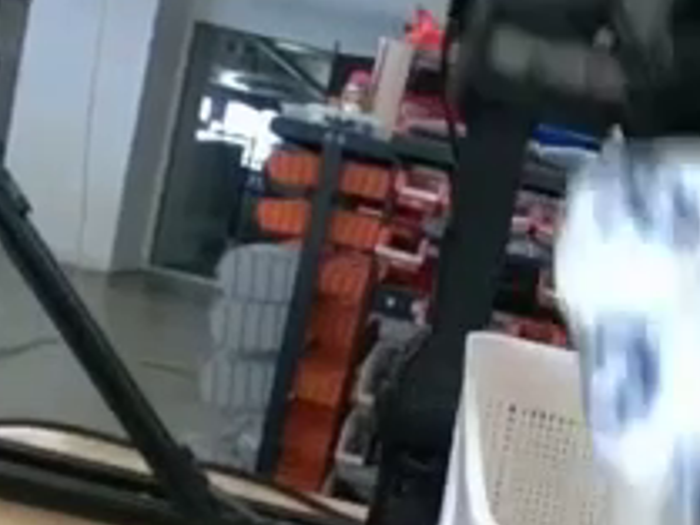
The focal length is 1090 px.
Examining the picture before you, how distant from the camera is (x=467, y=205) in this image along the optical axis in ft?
2.267

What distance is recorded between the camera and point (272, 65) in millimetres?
5077

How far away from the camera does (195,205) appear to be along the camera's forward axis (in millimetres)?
5081

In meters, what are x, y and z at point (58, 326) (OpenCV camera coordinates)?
(-0.193, 0.044, 0.736)

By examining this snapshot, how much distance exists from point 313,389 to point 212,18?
9.772 ft

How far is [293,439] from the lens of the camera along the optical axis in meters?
2.545

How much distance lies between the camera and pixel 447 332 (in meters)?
0.687

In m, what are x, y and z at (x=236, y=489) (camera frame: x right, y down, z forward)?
(-0.083, 0.168, 0.788)

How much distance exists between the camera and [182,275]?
5.054m

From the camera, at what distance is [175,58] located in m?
5.110

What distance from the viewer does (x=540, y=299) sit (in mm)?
2224

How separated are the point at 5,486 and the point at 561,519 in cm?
46.6

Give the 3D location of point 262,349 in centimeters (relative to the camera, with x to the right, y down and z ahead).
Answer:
(-20.8, 21.7, 264.7)

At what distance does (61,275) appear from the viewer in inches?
29.18
